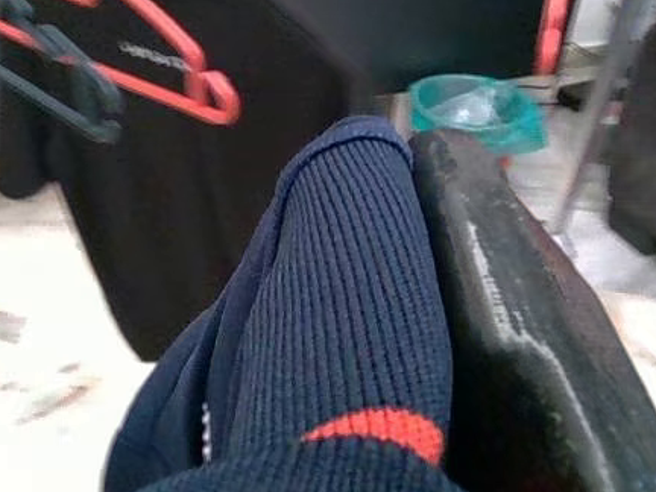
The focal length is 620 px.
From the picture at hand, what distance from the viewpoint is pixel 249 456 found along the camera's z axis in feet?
0.226

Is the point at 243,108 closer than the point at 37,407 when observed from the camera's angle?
Yes

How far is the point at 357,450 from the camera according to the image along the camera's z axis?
2.64 inches

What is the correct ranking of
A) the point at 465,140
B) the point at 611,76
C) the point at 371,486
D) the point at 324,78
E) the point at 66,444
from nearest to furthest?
the point at 371,486 → the point at 465,140 → the point at 324,78 → the point at 611,76 → the point at 66,444

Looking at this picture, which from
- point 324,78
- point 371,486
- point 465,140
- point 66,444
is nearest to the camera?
point 371,486

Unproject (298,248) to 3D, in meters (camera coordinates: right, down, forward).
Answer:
(-0.003, 0.000, 0.070)

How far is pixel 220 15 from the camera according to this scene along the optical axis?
0.387 m

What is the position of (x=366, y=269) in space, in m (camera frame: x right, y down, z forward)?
(0.004, 0.002, 0.064)

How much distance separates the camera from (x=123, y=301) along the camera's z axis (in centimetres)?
81.7

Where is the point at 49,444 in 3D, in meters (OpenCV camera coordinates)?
(-0.402, 0.284, 0.908)

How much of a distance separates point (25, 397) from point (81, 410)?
9.4cm

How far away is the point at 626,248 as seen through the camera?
131.3 centimetres

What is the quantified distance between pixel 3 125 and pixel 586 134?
66.5 cm

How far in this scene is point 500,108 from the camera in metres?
1.314

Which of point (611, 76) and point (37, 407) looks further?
point (37, 407)

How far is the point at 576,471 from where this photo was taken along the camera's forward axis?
0.069 meters

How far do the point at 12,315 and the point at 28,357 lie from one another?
0.108m

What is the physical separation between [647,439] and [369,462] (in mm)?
33

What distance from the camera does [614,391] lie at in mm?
76

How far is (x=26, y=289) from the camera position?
44.42 inches

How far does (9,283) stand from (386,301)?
1227mm
